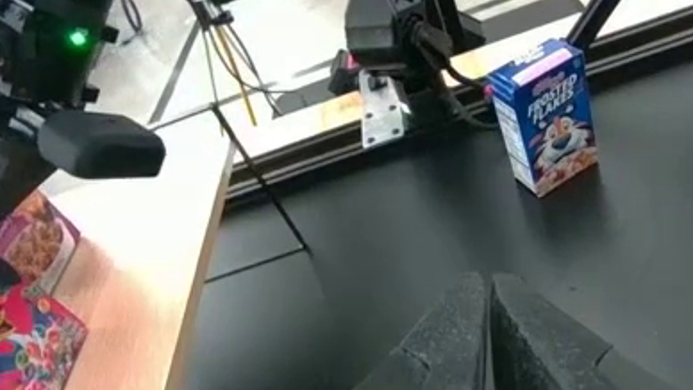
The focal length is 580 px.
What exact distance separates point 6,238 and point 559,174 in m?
0.43

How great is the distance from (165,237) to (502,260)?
267 millimetres

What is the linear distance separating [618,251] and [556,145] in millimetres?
109

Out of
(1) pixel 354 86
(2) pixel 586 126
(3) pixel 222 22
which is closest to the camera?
(2) pixel 586 126

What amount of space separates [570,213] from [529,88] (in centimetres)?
11.9

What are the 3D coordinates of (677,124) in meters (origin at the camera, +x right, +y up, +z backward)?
(0.316, 0.068, -0.513)

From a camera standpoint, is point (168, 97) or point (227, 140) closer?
point (227, 140)

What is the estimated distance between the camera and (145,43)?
4034 millimetres

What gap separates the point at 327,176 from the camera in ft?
2.22

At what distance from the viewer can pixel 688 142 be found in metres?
0.49

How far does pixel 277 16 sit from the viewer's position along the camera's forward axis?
137.06 inches

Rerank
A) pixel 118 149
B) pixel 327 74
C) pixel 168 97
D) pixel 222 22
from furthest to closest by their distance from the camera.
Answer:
pixel 168 97 → pixel 327 74 → pixel 222 22 → pixel 118 149

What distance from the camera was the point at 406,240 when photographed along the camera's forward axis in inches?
21.58

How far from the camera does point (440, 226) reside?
54.3 cm

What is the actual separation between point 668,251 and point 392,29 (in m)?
0.32

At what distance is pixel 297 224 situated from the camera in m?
0.63

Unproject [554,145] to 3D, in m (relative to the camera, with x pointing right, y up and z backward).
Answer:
(0.185, 0.044, -0.493)

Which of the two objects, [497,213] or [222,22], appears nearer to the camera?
[497,213]

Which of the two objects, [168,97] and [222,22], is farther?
[168,97]

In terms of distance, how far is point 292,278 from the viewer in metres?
0.57

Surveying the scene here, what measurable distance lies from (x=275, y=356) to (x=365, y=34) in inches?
12.51

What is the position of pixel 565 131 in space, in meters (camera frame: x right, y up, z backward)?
(0.193, 0.056, -0.489)

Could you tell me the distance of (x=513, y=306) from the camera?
0.09 m
